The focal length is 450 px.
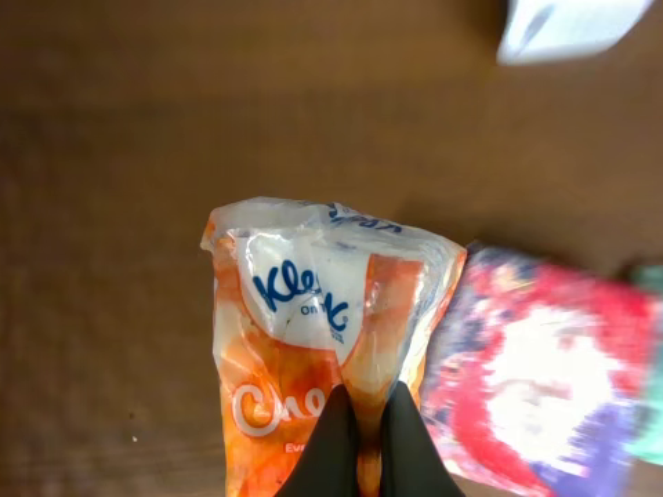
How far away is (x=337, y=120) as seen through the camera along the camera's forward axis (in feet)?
1.063

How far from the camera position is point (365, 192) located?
1.042 ft

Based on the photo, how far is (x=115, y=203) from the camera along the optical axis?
1.109 feet

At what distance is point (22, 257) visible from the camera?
343mm

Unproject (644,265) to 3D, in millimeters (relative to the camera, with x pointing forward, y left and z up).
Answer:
(290, -217, -12)

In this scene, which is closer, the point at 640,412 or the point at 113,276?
the point at 640,412

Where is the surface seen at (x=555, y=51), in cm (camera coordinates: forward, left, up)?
(30.6, -16.1, 14.2)

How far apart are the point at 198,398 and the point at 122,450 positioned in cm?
6.4

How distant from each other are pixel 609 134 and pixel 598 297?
133 mm

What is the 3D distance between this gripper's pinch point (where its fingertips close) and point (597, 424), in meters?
0.206

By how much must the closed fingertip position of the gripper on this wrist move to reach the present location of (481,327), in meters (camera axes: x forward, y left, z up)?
(0.153, -0.077, -0.011)

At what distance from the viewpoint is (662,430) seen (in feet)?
0.830

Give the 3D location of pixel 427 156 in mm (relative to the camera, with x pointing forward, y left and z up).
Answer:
(314, -69, 65)

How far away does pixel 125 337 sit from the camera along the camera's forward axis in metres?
0.329

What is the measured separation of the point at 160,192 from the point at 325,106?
13.3 cm

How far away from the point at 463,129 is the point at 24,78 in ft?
1.071

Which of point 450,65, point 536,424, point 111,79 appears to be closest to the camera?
point 536,424

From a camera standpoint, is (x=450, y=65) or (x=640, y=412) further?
(x=450, y=65)

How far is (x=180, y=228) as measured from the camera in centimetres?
33.1

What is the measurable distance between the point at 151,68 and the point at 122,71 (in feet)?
0.072

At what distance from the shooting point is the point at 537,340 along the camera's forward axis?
24.0 cm

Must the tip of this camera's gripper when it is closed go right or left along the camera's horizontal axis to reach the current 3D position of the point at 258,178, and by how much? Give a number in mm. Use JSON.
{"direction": "left", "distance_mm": 59}

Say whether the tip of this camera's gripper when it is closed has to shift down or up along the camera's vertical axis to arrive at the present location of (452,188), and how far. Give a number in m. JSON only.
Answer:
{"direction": "up", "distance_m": 0.076}

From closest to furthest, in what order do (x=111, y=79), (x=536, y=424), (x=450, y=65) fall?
(x=536, y=424), (x=450, y=65), (x=111, y=79)

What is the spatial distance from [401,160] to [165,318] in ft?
0.656

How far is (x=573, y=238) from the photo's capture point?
297 mm
